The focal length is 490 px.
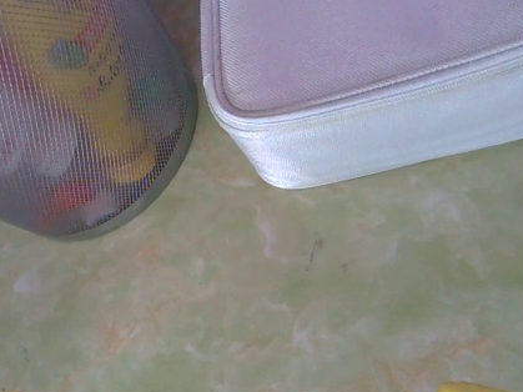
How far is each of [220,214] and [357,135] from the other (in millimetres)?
129

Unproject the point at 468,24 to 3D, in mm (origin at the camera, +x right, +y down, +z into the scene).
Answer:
(104, -86, 257)

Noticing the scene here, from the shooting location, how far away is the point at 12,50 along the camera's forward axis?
236mm

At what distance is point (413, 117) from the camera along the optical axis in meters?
0.28

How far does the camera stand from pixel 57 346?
0.37 m

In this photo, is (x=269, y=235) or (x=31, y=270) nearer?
(x=269, y=235)

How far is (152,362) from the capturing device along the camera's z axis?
340mm

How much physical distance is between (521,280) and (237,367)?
179 mm

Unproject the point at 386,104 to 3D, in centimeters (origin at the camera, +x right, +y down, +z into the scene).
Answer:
(6.5, -4.8, 26.5)

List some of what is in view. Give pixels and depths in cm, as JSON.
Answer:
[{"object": "yellow squeeze bottle", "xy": [88, 70], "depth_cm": 27.9}]

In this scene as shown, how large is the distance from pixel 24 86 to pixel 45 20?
38 millimetres

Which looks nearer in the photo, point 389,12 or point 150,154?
point 389,12

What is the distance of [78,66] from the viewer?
27.2cm

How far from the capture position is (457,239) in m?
0.31

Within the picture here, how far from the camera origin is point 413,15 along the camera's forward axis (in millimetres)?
273

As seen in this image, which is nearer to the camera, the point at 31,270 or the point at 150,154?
the point at 150,154

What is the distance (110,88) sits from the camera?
0.987 feet

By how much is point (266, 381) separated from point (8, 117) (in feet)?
0.73
